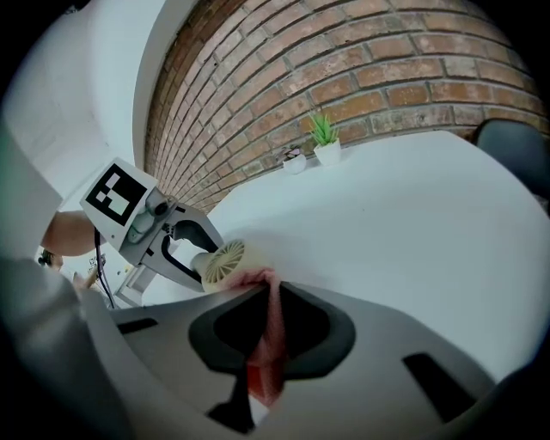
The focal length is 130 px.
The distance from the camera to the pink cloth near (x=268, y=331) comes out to 0.090 meters.
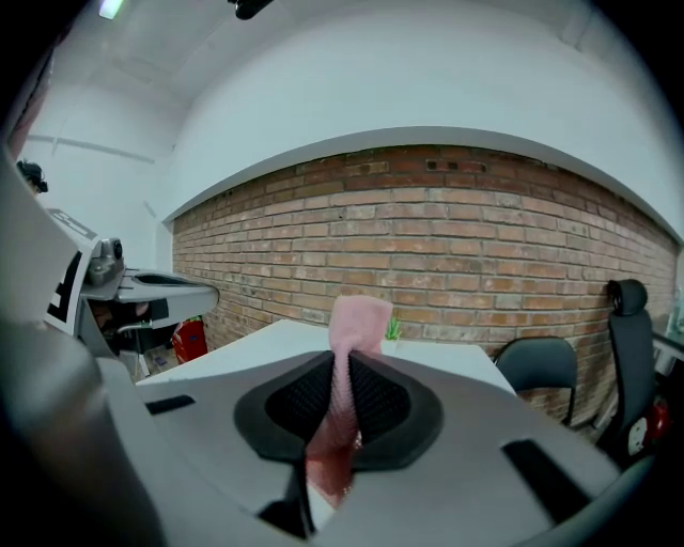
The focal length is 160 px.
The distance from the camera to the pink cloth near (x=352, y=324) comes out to 0.114 meters.
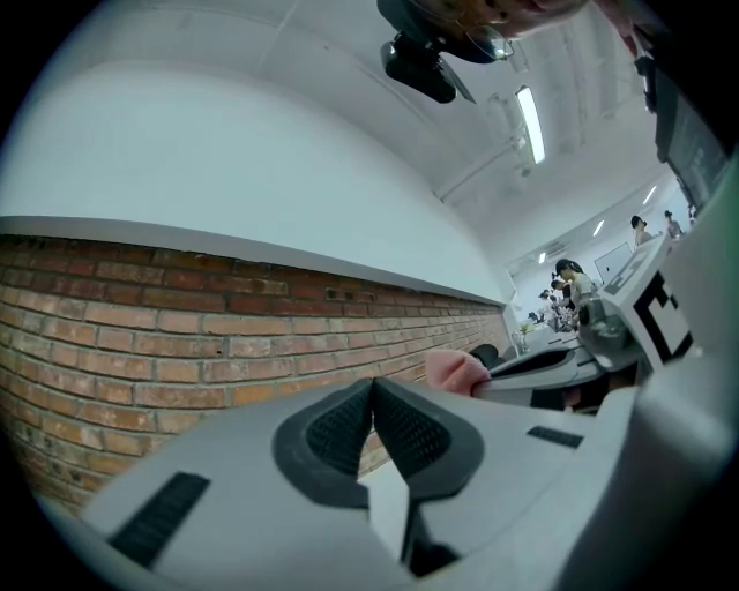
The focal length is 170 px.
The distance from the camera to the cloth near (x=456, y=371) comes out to 0.132 meters.
